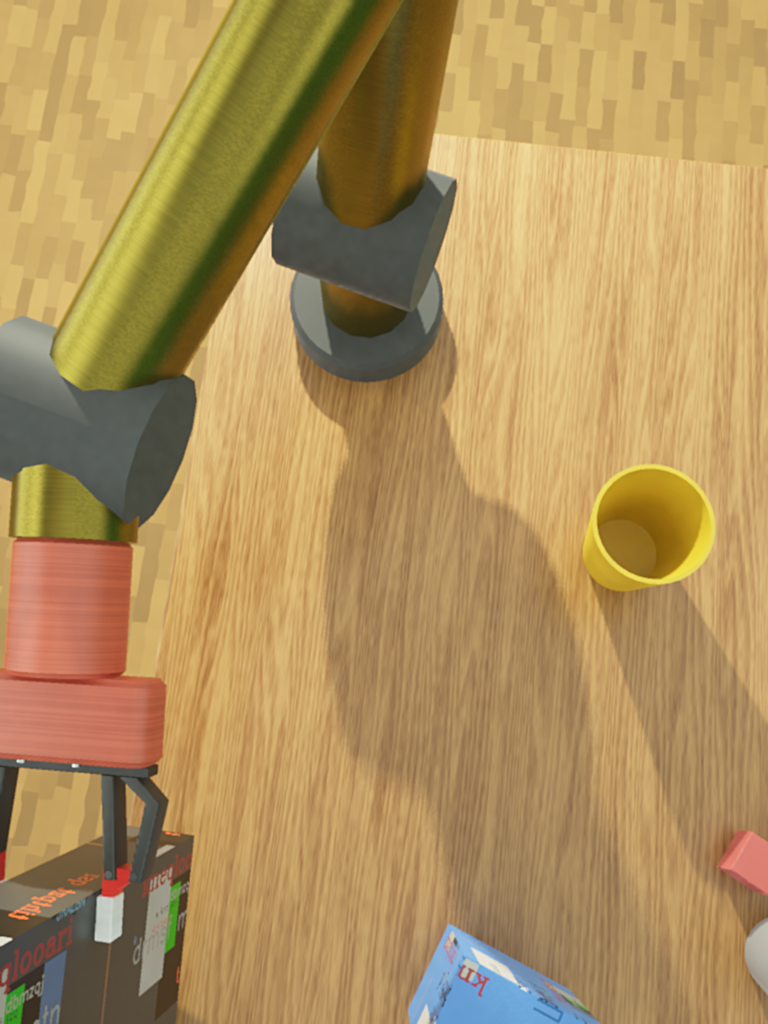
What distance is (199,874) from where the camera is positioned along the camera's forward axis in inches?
31.36

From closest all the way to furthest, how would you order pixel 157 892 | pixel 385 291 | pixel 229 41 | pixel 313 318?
pixel 229 41 < pixel 157 892 < pixel 385 291 < pixel 313 318

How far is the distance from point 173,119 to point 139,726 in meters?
0.328

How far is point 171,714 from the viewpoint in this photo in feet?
2.707

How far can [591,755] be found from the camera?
2.688ft

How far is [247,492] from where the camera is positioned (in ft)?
2.849

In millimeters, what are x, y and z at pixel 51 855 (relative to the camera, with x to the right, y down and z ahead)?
(-487, 503, 1570)

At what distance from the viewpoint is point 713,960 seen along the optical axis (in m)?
0.784

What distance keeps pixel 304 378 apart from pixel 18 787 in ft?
3.261

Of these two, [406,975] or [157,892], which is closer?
[157,892]

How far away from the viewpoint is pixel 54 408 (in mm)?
589

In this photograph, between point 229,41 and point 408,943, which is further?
point 408,943

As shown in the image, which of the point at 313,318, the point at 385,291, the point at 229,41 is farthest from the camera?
the point at 313,318

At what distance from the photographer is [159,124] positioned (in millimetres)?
1866

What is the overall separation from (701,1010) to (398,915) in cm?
22.8

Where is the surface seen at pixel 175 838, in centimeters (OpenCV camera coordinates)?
(-14.2, 22.3, 73.3)

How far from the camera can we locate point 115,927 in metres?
0.605

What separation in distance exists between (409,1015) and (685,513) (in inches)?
16.10

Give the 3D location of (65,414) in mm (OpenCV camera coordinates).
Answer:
(-175, -53, 588)

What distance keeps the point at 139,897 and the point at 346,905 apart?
0.613ft

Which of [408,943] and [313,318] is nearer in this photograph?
[408,943]

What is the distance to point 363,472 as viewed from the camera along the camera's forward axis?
0.873 meters

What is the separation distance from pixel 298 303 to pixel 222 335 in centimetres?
7.6
